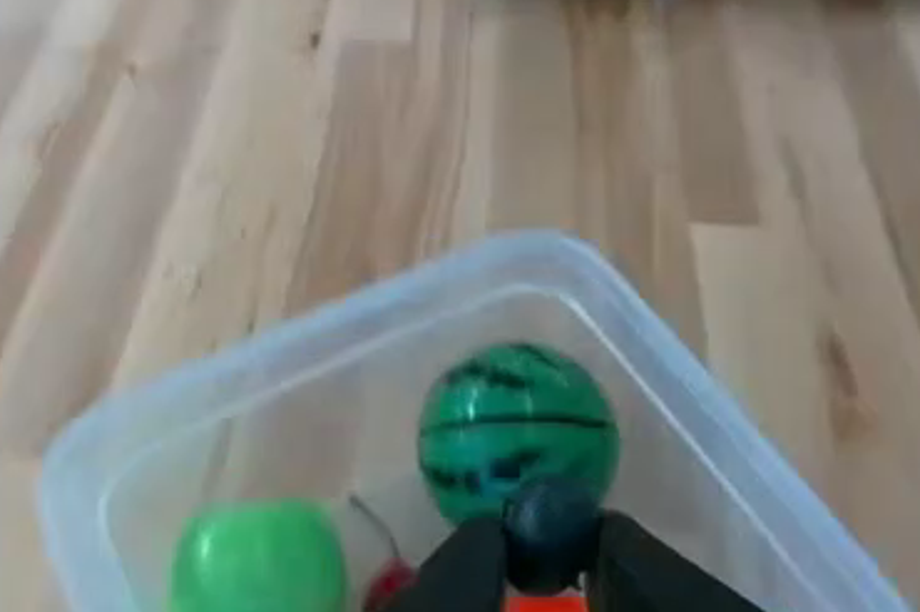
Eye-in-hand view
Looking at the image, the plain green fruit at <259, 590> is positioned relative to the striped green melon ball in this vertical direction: down.
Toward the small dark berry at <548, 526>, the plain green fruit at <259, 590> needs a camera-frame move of 7 cm right, 3 cm up and 11 cm back.
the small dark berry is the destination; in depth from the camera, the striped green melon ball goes closer
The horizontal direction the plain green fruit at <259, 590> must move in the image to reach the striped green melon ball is right.
